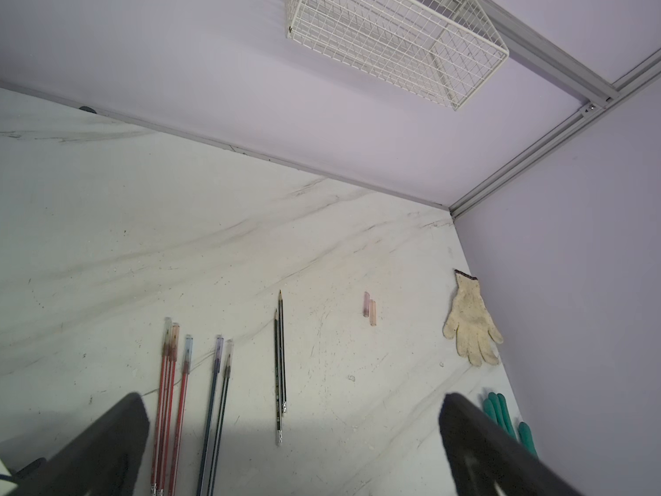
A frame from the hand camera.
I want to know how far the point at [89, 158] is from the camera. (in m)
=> 0.456
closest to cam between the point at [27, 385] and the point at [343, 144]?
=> point at [27, 385]
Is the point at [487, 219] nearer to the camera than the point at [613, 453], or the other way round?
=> point at [613, 453]
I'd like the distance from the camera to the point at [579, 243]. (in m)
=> 0.703
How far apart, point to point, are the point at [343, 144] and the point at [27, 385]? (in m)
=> 0.662
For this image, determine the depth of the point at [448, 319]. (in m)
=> 0.715
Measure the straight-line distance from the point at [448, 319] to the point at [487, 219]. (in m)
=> 0.330
